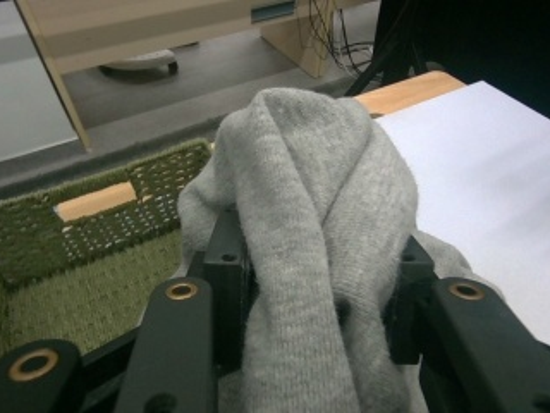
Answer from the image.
Query: What depth would a depth sensor at the camera report for point column 74, row 92?
Result: 189.2 cm
Query: how far away is the sweater at column 311, row 224 from the camera in this shot
Result: 7.9 cm
Query: The basket at column 36, row 258 — depth?
Result: 41.0 cm
Query: How much farther from the viewer is point column 6, row 81 than point column 322, row 126?
Result: 119.6 cm
Query: Point column 14, row 228 is how far from the camera?
Result: 37.2 cm
Query: What's the z-distance of point column 66, row 264 from the camera?
Result: 43.7 cm
